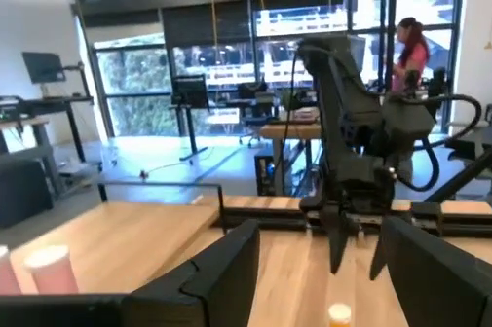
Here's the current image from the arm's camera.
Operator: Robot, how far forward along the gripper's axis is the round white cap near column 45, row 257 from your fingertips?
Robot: 10.5 cm
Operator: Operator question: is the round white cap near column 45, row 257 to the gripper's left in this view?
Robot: Yes
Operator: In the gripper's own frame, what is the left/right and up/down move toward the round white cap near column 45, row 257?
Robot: Left: 19.7 cm / down: 8.2 cm
